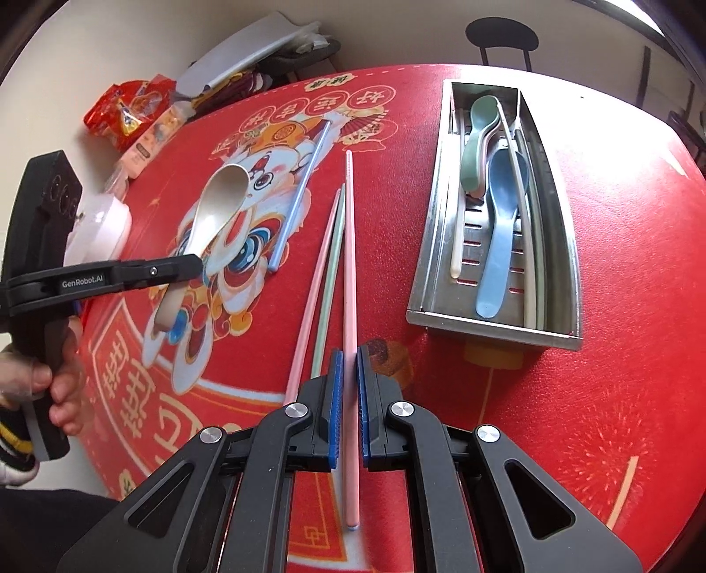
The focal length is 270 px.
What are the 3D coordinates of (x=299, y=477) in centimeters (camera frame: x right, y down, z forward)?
(-3.3, 12.4, 15.2)

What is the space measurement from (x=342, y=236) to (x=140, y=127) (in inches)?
30.91

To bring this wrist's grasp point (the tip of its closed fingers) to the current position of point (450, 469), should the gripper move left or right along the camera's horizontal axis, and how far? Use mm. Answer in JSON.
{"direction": "right", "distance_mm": 23}

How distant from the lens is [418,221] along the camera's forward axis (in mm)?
206

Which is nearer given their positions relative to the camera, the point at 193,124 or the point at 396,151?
the point at 396,151

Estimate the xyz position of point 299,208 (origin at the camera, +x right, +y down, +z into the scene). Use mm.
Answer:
(-47, -82, 254)

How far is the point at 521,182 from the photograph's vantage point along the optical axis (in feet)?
0.541

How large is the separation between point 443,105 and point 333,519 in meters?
0.348

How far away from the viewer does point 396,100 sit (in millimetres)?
297

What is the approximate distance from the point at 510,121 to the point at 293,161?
10.25 inches

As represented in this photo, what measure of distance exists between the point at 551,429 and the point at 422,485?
13.4cm

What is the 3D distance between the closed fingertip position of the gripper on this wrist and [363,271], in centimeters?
9.1

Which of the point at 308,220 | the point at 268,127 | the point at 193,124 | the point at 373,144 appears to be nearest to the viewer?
the point at 308,220

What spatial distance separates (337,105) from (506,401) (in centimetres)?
41.2

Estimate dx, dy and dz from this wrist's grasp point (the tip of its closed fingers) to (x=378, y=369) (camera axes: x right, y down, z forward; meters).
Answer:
(0.018, 0.012, 0.040)

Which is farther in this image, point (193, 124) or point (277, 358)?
point (193, 124)

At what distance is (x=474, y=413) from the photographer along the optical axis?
138 millimetres

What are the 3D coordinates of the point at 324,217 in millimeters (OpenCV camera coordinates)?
(-21, -67, 238)

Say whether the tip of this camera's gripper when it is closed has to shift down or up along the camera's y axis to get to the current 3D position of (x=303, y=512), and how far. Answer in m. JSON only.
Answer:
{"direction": "down", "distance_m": 0.112}

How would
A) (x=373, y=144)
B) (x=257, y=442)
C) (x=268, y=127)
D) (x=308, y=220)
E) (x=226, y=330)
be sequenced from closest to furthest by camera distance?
(x=257, y=442), (x=226, y=330), (x=308, y=220), (x=373, y=144), (x=268, y=127)

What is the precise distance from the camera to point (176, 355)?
230 mm

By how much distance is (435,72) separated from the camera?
0.315m

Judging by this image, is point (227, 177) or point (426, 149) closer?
point (227, 177)

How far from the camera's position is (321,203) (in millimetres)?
247

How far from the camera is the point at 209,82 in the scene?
559 millimetres

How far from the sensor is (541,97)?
231 millimetres

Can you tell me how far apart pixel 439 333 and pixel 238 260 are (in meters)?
0.195
